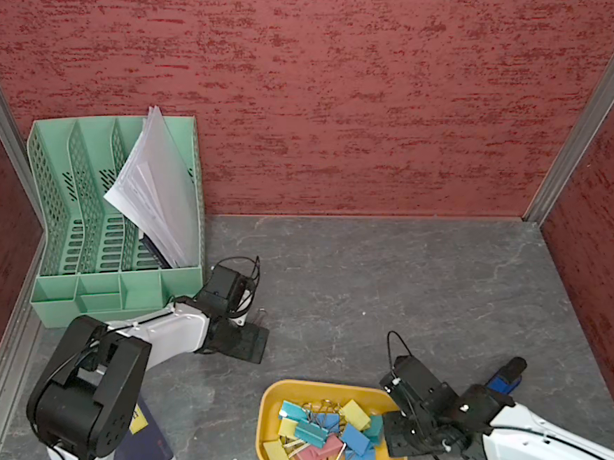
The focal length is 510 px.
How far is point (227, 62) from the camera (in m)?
0.955
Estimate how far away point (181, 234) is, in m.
1.069
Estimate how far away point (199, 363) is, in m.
0.983
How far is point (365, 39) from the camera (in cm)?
92.0
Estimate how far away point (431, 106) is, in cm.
103.1
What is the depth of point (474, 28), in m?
0.908
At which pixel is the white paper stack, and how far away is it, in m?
(157, 190), 0.961 m
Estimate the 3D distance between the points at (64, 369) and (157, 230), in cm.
47.7
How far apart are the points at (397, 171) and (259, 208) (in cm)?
33.9
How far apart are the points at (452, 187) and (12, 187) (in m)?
1.003
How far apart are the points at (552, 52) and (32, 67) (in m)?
0.982
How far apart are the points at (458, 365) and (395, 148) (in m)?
0.479
